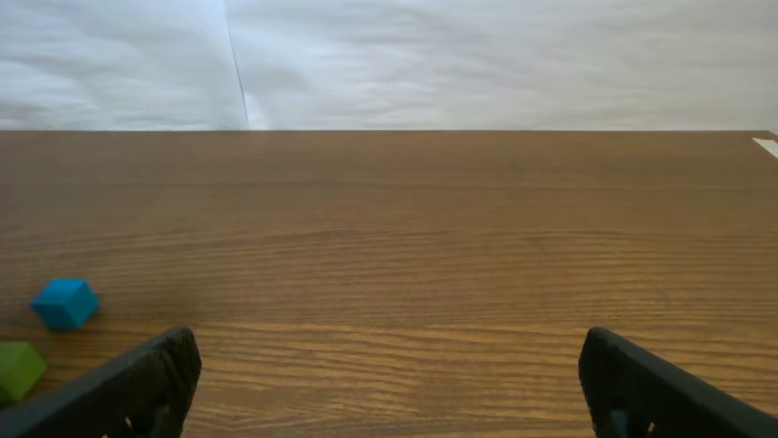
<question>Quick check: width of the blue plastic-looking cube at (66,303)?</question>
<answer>Approx. 3.9 centimetres</answer>
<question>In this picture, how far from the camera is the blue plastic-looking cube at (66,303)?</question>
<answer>Approx. 29.6 centimetres</answer>
